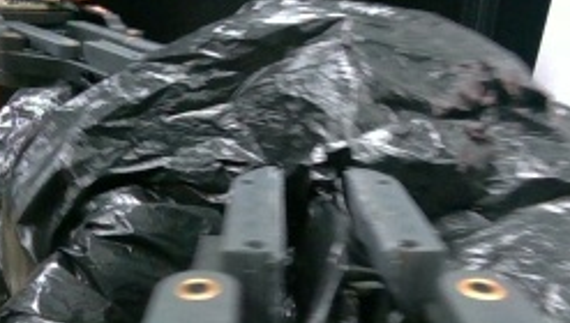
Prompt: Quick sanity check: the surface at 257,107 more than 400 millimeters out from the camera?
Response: No

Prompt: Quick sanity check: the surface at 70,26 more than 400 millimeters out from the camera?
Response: No

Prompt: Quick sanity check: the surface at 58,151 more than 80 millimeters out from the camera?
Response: Yes

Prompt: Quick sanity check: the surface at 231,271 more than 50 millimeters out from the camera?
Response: Yes

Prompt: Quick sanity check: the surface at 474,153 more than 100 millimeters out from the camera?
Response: Yes

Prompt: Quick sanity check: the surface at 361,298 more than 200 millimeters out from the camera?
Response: No

